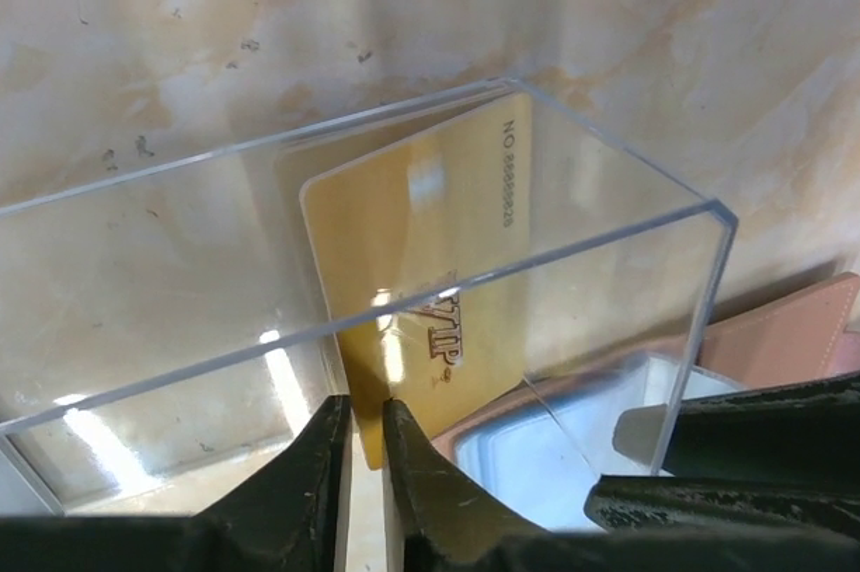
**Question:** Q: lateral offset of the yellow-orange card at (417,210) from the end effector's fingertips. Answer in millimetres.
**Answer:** 12 to the right

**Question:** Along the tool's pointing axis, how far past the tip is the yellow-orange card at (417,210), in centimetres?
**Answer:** 3.0

